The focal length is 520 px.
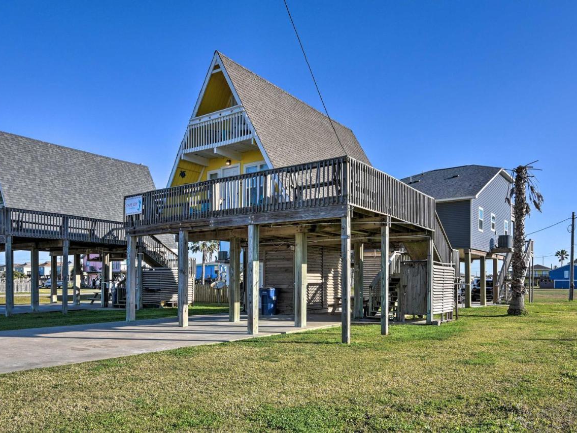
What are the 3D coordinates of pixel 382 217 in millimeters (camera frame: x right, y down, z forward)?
(2612, 27, 14441)

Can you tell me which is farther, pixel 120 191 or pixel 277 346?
pixel 120 191

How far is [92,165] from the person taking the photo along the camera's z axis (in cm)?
3451

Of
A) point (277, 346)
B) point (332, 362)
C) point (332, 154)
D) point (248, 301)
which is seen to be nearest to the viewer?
point (332, 362)

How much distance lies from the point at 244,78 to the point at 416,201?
25.8 feet

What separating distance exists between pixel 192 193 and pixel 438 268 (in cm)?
859

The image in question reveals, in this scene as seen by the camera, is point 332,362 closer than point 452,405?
No

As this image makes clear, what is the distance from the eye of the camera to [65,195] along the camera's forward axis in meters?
30.5

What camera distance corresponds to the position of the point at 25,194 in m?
28.1

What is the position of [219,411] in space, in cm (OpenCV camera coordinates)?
(-82, 232, 614)

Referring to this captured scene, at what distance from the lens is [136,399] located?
663 centimetres

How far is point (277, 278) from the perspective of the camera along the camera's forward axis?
72.1 ft

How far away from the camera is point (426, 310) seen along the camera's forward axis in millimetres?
17037

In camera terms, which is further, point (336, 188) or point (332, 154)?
point (332, 154)

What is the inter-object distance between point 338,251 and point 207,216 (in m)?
9.31

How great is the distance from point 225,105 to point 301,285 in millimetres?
8776

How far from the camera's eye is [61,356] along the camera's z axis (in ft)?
32.7

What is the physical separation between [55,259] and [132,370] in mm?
24812

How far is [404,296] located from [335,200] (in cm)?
643

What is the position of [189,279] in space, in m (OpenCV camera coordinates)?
(-5.25, 3.33, 27.29)

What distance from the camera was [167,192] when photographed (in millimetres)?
17028

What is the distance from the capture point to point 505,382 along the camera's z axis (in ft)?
25.7

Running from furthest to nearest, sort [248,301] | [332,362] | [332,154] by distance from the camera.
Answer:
[332,154]
[248,301]
[332,362]
